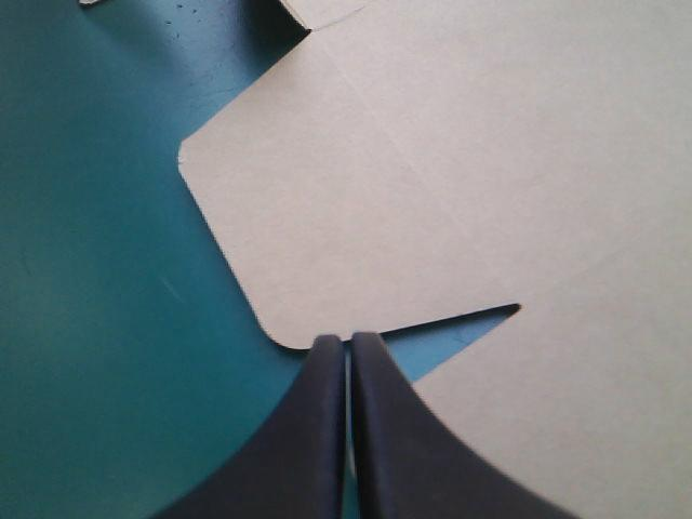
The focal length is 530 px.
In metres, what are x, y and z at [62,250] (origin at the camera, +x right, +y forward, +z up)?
(-0.132, 0.255, -0.008)

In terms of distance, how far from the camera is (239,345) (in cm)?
23.2

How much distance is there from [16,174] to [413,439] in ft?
0.886

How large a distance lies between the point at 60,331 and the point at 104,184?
0.074 meters

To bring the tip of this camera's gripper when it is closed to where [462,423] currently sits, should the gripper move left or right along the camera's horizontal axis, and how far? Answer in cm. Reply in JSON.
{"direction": "right", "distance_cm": 4.6}

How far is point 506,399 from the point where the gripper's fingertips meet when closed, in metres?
0.119

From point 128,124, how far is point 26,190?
5.9cm

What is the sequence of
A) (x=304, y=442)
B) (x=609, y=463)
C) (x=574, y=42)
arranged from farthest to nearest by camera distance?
(x=574, y=42), (x=609, y=463), (x=304, y=442)

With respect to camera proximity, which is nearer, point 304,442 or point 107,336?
point 304,442

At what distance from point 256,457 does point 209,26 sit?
0.931 feet

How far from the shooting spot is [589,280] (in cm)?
23.0

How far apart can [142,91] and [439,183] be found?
6.53 inches

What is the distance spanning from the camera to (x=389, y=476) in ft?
0.218

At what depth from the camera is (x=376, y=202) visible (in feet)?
0.840

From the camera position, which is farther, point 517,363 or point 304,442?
point 517,363

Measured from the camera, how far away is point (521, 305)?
0.229 m

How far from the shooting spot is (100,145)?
0.277 metres

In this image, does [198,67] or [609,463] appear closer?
[609,463]

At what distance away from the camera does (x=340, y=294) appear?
23.9 centimetres

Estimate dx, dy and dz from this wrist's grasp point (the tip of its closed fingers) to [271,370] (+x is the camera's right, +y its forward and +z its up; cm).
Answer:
(-3.1, 10.7, -2.7)

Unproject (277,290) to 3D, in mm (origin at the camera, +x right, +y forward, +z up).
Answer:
(-29, 242, -26)

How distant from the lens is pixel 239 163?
26.9 cm

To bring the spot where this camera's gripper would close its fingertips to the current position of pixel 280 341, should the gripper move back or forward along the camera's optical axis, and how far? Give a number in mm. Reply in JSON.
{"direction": "forward", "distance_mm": 111}

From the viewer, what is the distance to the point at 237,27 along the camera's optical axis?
30.4cm

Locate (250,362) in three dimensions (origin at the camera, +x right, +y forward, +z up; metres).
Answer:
(-0.039, 0.229, -0.056)

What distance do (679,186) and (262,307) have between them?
196 millimetres

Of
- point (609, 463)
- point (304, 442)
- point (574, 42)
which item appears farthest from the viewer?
point (574, 42)
